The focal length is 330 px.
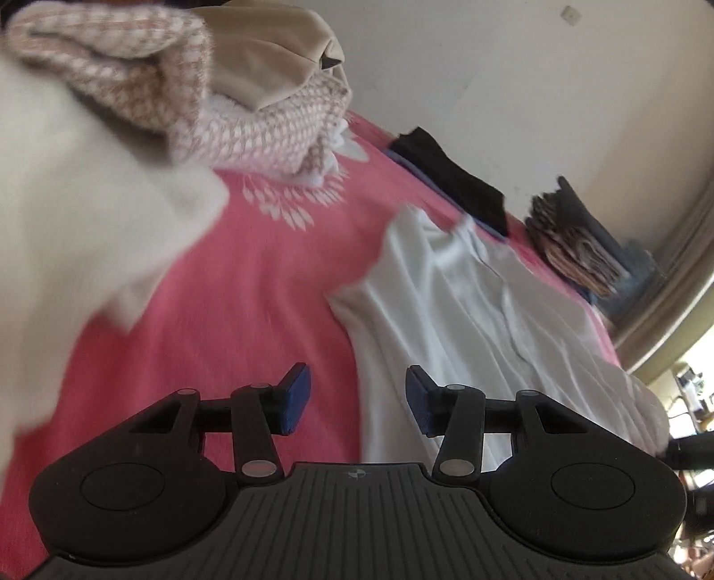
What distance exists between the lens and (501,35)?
1.020 metres

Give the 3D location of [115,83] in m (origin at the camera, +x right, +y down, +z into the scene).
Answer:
(-0.151, -0.132, 0.136)

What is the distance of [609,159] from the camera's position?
1156 mm

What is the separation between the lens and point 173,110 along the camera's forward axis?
0.154 m

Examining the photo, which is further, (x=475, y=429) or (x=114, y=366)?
(x=114, y=366)

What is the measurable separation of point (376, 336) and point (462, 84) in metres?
1.436

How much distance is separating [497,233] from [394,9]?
1.235 m

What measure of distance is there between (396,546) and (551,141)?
5.413 feet

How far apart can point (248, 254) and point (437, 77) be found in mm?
1413

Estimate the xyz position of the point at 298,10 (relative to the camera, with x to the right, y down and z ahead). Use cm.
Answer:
(-5.3, -25.5, 21.6)

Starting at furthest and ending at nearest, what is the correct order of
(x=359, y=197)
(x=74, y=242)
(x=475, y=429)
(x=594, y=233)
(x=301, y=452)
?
(x=594, y=233) → (x=359, y=197) → (x=301, y=452) → (x=74, y=242) → (x=475, y=429)

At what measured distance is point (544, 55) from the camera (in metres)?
1.010

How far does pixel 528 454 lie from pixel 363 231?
0.977ft

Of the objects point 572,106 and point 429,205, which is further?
point 572,106

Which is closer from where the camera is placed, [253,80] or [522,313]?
[253,80]

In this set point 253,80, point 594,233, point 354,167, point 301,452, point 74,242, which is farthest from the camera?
point 594,233

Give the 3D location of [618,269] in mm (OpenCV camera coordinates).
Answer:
(593, -55, 586)

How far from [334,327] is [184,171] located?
0.510 ft

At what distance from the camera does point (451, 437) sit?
73mm

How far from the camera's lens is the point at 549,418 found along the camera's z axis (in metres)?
0.078

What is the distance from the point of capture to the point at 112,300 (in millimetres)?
136

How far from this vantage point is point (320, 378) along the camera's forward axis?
196mm

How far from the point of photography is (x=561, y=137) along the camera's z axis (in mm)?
1197
